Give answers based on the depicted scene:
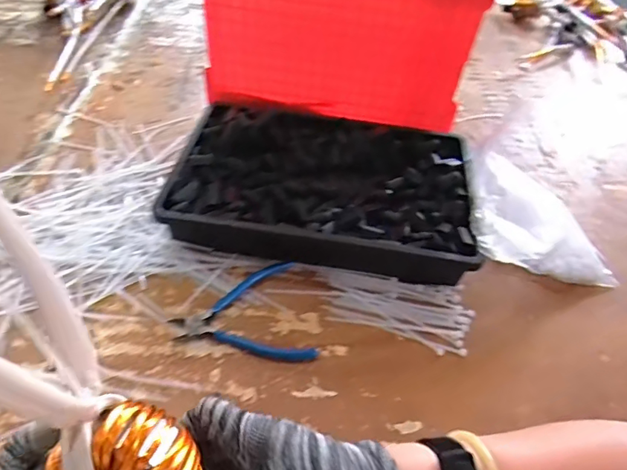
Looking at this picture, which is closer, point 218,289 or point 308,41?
point 218,289

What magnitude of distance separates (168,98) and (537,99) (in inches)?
26.48

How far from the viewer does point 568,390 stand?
1.595 feet

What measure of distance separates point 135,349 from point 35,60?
0.645 metres

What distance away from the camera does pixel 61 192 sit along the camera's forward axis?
60.2 centimetres

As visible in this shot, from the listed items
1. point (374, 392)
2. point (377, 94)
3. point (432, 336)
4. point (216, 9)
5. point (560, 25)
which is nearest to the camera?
point (374, 392)

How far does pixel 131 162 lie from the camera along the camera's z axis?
2.177 feet

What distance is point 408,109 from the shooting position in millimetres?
709

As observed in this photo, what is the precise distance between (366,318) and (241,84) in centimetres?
41.2

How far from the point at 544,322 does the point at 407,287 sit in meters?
0.157

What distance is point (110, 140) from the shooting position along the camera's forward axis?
2.272 ft

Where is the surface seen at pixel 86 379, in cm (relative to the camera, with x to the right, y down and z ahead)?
(-12.2, 7.7, 25.2)

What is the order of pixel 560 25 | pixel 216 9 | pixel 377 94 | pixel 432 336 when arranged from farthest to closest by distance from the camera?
pixel 560 25, pixel 377 94, pixel 216 9, pixel 432 336

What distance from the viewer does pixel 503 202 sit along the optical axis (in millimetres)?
615

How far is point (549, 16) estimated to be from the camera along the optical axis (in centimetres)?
107.5

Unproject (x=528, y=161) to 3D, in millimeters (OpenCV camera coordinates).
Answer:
(347, -118, 759)

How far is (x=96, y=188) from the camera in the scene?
0.615 meters

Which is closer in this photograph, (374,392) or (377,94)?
(374,392)

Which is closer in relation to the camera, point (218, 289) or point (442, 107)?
point (218, 289)

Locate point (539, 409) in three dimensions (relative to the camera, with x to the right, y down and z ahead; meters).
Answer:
(0.226, 0.175, 0.472)

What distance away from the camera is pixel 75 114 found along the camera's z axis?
734 mm

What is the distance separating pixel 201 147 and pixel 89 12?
0.535 meters

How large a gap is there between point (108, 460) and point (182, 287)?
0.297 metres
